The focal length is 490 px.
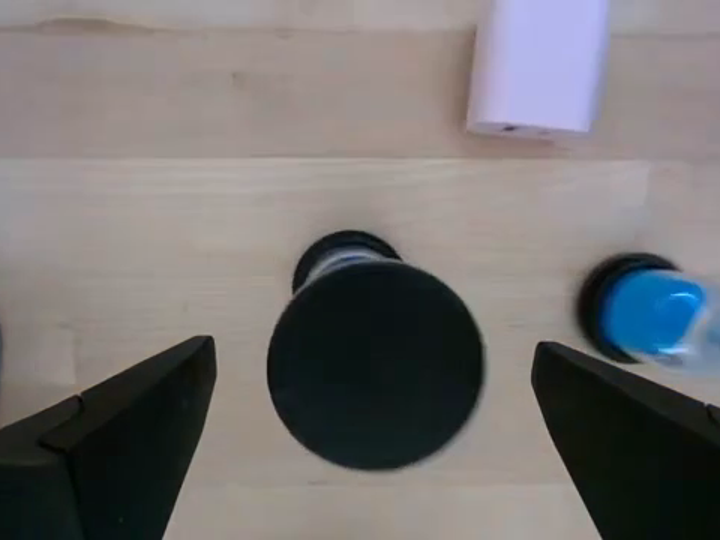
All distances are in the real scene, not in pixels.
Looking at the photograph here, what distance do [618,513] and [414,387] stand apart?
0.039m

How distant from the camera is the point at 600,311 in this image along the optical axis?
0.200 metres

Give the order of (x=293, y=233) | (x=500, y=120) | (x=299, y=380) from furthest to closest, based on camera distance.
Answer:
(x=293, y=233)
(x=500, y=120)
(x=299, y=380)

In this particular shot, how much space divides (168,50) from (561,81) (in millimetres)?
144

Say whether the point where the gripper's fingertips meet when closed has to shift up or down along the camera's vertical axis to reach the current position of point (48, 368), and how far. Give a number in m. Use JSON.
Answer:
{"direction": "down", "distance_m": 0.021}

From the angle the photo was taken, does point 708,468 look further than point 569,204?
No

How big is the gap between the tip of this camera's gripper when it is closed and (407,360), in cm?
1.3

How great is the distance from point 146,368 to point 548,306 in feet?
0.557

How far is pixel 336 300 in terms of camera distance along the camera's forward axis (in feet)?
0.317

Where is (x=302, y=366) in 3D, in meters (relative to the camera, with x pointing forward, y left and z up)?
(0.097, 0.012, -0.020)

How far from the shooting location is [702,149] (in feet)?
0.669

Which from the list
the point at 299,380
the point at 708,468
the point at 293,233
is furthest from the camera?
the point at 293,233

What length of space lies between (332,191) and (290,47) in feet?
0.187

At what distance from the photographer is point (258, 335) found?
20.0 centimetres

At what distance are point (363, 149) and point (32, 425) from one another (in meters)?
0.154

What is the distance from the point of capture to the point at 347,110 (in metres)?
0.190

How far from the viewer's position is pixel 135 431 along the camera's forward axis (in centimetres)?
7.1

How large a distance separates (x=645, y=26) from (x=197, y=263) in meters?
0.199

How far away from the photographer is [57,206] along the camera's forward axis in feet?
0.609

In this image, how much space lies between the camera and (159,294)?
0.194 m

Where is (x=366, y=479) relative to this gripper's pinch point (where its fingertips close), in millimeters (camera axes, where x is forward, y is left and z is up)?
(102, 0, -72)

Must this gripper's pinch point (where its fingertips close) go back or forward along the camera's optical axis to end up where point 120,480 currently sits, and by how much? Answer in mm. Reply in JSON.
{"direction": "back", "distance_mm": 43}

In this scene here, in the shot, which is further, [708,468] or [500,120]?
[500,120]

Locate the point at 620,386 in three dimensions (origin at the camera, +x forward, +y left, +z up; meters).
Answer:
(0.083, -0.043, -0.019)

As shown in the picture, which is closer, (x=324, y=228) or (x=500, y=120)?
(x=500, y=120)

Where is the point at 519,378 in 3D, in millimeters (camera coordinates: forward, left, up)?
(211, -68, -47)

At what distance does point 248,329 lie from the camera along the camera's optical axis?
0.199 metres
